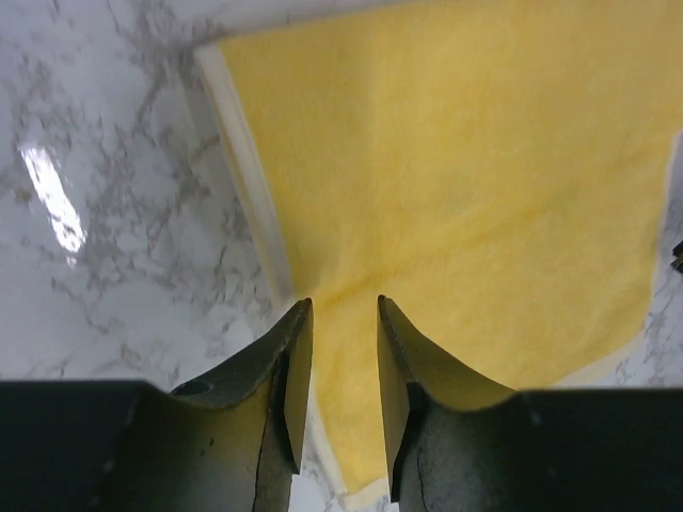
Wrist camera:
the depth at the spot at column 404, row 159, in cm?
~16.9 cm.
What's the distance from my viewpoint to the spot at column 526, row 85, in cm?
~18.0 cm.
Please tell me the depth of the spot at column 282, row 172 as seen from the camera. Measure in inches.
~5.8 in.
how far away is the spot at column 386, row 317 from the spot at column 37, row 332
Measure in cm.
~11.9 cm.
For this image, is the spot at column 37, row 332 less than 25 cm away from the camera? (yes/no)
Yes.
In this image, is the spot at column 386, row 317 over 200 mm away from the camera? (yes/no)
No.
